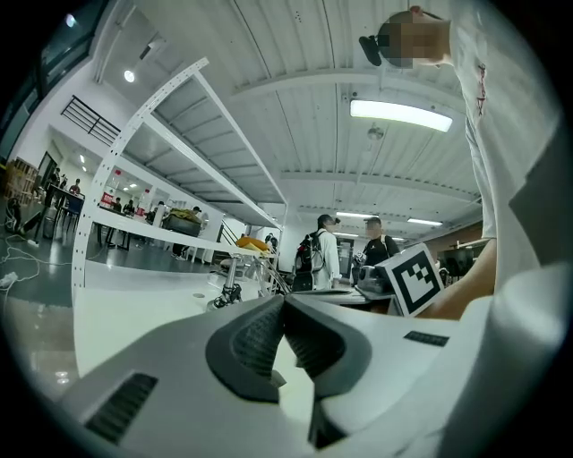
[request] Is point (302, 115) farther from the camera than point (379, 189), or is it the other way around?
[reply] Point (379, 189).
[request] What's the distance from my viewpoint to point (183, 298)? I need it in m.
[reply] 0.5 m.
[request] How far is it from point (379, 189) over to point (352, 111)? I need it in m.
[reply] 2.3 m.
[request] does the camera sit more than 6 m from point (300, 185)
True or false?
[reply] False.
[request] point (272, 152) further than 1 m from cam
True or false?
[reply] True.
